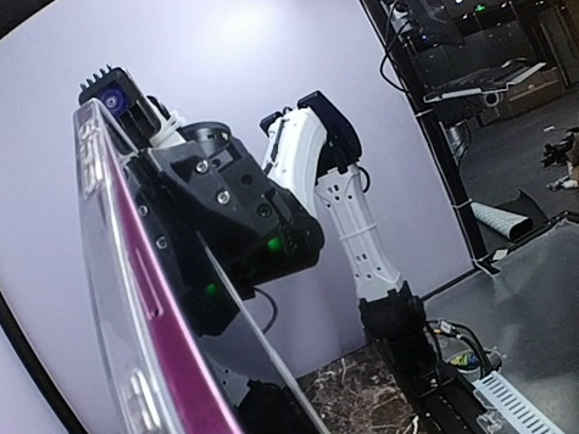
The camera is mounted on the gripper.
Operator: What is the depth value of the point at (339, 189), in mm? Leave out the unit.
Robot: 577
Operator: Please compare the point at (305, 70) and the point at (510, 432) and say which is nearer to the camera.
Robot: point at (510, 432)
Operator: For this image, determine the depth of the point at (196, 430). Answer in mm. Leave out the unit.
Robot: 52
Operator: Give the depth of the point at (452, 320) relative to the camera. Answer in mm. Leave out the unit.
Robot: 705
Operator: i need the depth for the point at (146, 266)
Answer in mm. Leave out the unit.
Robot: 73
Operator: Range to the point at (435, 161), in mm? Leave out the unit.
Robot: 816
